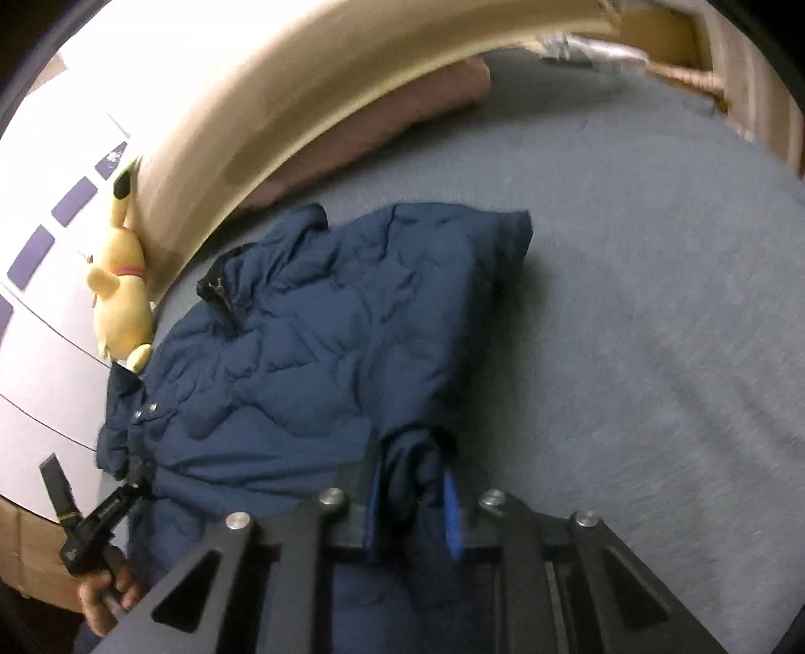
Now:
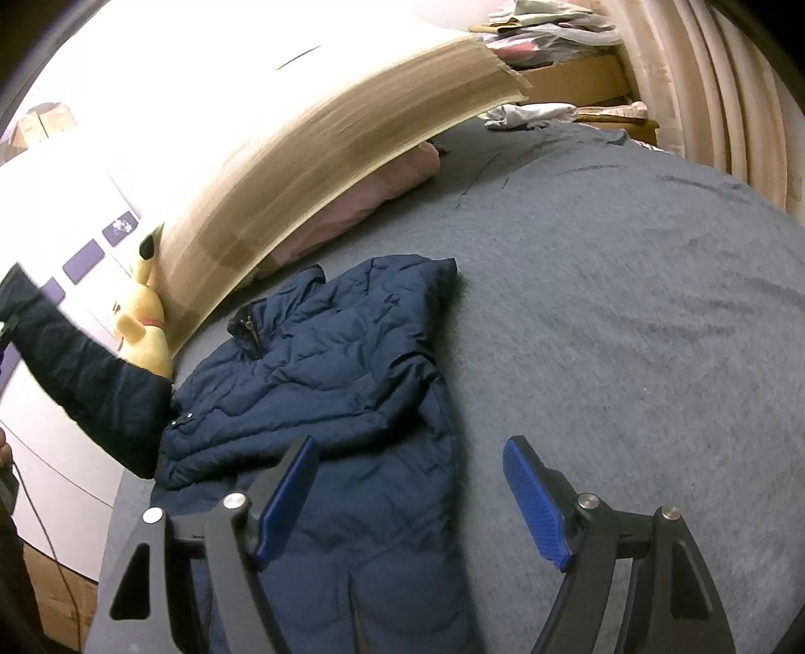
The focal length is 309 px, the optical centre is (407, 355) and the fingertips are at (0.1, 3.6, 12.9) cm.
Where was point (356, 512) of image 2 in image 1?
out of view
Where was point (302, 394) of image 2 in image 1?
[268, 433]
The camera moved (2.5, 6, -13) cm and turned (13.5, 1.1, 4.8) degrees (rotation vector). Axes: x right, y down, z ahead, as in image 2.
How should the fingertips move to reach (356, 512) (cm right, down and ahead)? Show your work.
In image 1: out of view, so can't triangulate
Depth ≈ 18.8 cm
Right of the camera ≈ -3.4 cm
Down from the camera ≈ 10.6 cm
Offset = (right, down, depth) − fingertips = (-3.4, 10.6, 18.8) − (0.1, 3.6, 12.9) = (-3.5, 7.0, 5.9) cm
Between the fingers? no
